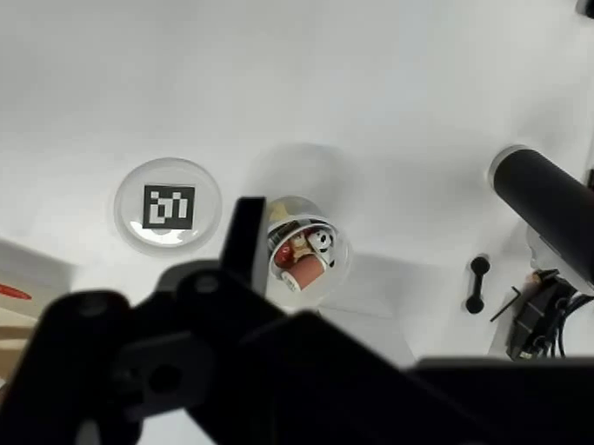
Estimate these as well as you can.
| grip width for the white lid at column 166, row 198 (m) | 0.12 |
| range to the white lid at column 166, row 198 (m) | 0.72 |
